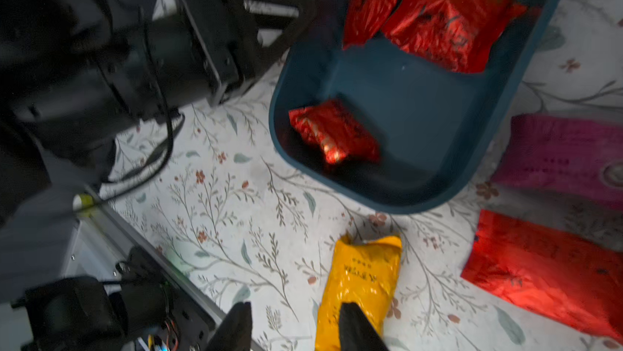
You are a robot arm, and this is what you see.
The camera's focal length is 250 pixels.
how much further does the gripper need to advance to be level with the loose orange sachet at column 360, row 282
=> Looks like 8.0 cm.
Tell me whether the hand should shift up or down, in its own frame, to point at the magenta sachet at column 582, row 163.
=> In the end effector's frame, pointing straight at the magenta sachet at column 582, row 163 requires the gripper to move up.
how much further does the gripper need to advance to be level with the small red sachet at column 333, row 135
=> Looks like 14.7 cm.
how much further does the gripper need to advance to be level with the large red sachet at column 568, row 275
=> Looks like 5.2 cm.
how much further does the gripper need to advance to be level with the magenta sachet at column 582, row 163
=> Looks like 7.5 cm.
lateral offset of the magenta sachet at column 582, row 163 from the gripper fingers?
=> Around 17.1 cm to the right.
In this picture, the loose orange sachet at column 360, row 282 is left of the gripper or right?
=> Easy: right.
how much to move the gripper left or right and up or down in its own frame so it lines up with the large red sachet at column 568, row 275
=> The alignment correction needed for the large red sachet at column 568, row 275 in the gripper's own frame is 17.0 cm to the right and 3.6 cm down.
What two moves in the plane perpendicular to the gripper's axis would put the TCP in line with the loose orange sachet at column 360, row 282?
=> It's 4.9 cm to the right and 7.4 cm down in the gripper's frame.
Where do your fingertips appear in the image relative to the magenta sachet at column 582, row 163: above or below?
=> The fingertips appear below the magenta sachet at column 582, row 163 in the image.
